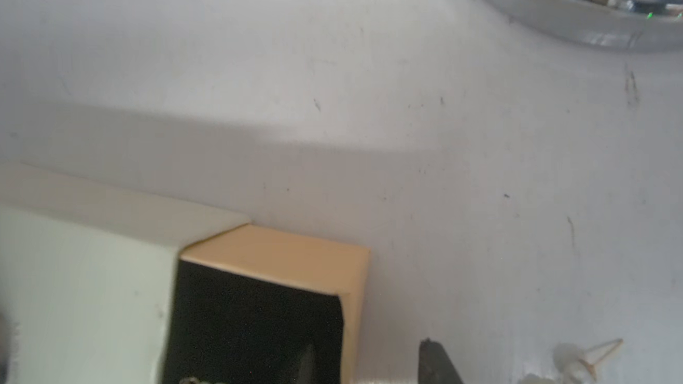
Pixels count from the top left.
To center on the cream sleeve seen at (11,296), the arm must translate left.
